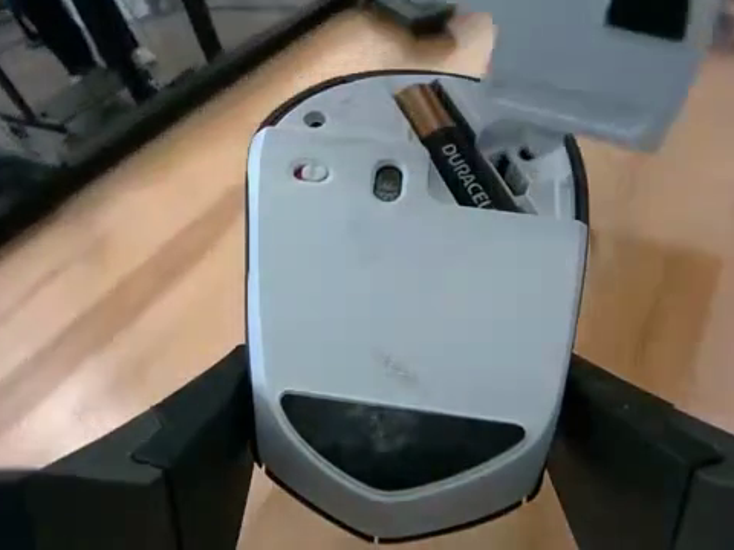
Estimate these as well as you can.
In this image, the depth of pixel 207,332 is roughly 21 centimeters.
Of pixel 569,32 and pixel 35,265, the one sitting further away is pixel 35,265.
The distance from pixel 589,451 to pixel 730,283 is 14 centimeters.
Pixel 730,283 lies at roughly 18 centimeters from the camera.
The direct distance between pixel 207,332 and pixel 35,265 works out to 14 centimeters.
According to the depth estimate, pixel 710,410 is 15 centimeters from the camera.
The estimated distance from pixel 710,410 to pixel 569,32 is 13 centimeters.
